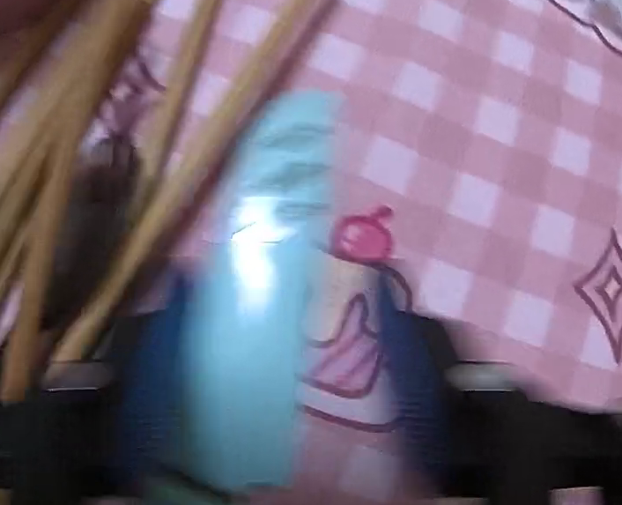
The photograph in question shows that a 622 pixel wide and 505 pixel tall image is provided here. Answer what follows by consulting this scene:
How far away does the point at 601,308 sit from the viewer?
0.431 feet

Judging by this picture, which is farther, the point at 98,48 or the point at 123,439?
the point at 98,48

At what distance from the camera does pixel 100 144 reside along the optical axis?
5.19 inches

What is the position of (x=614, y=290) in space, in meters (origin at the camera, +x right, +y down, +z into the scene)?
(0.082, 0.014, 0.133)

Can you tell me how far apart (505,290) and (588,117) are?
0.192 feet

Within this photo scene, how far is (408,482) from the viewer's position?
0.121 meters

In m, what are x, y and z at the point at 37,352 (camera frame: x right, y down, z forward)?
(-0.061, 0.025, 0.112)

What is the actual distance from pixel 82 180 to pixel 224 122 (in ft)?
0.130

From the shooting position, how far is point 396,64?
0.142m

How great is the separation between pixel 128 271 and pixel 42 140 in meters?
0.044

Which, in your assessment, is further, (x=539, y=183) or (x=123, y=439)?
(x=539, y=183)

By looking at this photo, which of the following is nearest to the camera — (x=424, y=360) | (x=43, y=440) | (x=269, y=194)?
(x=43, y=440)

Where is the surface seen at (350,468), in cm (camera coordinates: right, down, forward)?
(0.9, 5.1, 12.2)

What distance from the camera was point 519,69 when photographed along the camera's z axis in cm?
14.4

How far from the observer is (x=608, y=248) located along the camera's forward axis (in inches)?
5.30

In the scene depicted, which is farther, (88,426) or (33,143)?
(33,143)

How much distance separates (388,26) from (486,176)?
0.051 m

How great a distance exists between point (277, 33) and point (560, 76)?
0.085 m

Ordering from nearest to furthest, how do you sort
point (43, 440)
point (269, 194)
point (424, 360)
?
point (43, 440)
point (424, 360)
point (269, 194)

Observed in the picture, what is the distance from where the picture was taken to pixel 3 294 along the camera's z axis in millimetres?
122

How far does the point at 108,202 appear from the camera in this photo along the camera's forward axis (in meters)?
0.128

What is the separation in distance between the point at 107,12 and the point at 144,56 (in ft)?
0.063

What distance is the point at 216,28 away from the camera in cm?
14.1
